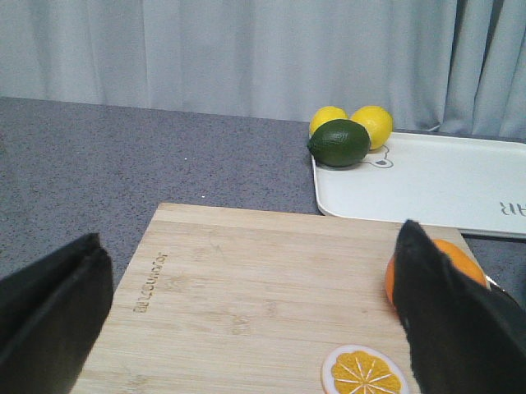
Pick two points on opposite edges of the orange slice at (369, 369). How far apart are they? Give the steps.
Physical size ~ 5.5 cm
Opposite edges: (322, 369), (399, 369)
Apparent size = 399 - 322 = 77 px
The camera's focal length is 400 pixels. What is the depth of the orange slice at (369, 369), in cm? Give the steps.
Distance from the camera = focal length * physical size / apparent size = 400 * 5.5 / 77 = 28.6 cm
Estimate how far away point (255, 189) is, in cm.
52.0
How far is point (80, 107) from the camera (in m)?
0.729
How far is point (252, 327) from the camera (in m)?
0.311
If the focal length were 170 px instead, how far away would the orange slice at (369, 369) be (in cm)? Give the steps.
Distance from the camera = focal length * physical size / apparent size = 170 * 5.5 / 77 = 12.1 cm
